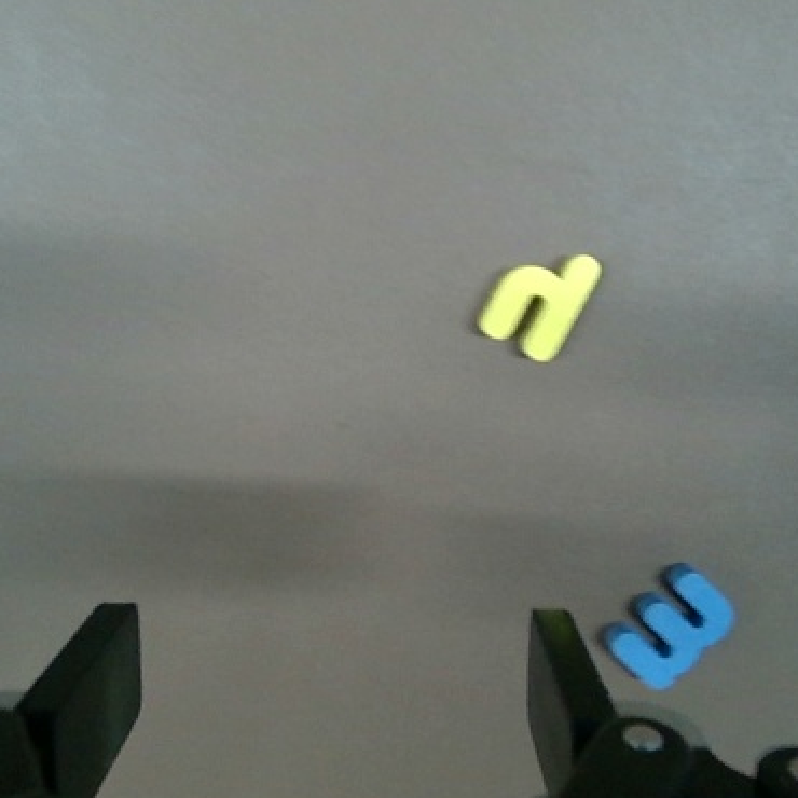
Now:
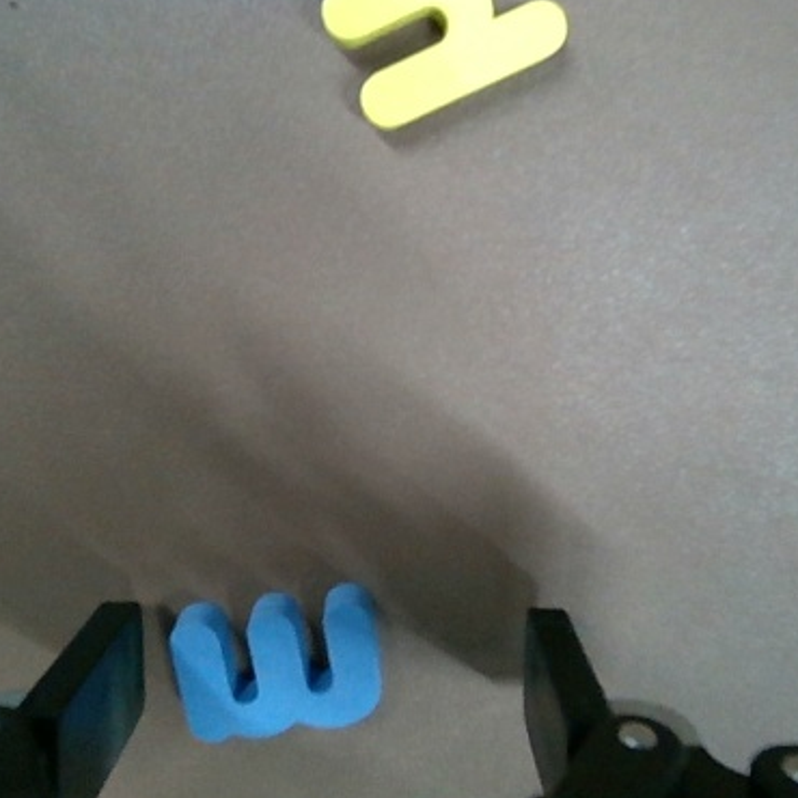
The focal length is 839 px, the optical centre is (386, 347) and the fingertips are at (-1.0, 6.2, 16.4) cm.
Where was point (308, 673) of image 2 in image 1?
[689, 621]
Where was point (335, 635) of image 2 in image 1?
[689, 594]
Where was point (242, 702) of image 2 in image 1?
[667, 655]
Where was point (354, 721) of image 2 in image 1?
[727, 633]
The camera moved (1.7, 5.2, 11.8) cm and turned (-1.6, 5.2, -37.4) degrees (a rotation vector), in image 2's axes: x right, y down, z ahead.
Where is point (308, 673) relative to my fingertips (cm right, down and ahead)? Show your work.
Same point in image 1: (689, 621)
Lens distortion: small
With the camera's turn undone = (689, 621) rotated by (1.6, -5.2, 37.4) degrees = (395, 692)
Parallax in x = 395 - 308 = 87 px
Pixels from centre = 395 - 386 = 9 px
Depth = (focal length · move right - pixels from centre · move ahead) / parallax = (839 · 1.7 - 9 · 11.8) / 87 = (1426.3 - 106.2) / 87 = 1320.1 / 87 = 15.2 cm
Right of the camera = (x - centre x) · depth / focal length = (308 - 386) · 15.2 / 839 = -1.4 cm
Down from the camera = (y - centre y) · depth / focal length = (673 - 347) · 15.2 / 839 = 5.9 cm
Offset = (right, down, depth) - fingertips = (-1.4, 5.9, 15.2) - (-1.0, 6.2, 16.4) = (-0.4, -0.3, -1.2) cm
Between the fingers? yes
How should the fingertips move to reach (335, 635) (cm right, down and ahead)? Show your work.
Same point in image 1: (689, 594)
Lens distortion: small
With the camera's turn undone = (689, 594) rotated by (1.6, -5.2, 37.4) degrees = (411, 672)
Parallax in x = 411 - 335 = 76 px
Pixels from centre = 411 - 386 = 25 px
Depth = (focal length · move right - pixels from centre · move ahead) / parallax = (839 · 1.7 - 25 · 11.8) / 76 = (1426.3 - 295) / 76 = 1131.3 / 76 = 14.9 cm
Right of the camera = (x - centre x) · depth / focal length = (335 - 386) · 14.9 / 839 = -0.9 cm
Down from the camera = (y - centre y) · depth / focal length = (635 - 347) · 14.9 / 839 = 5.1 cm
Offset = (right, down, depth) - fingertips = (-0.9, 5.1, 14.9) - (-1.0, 6.2, 16.4) = (0.1, -1.1, -1.5) cm
Between the fingers? maybe
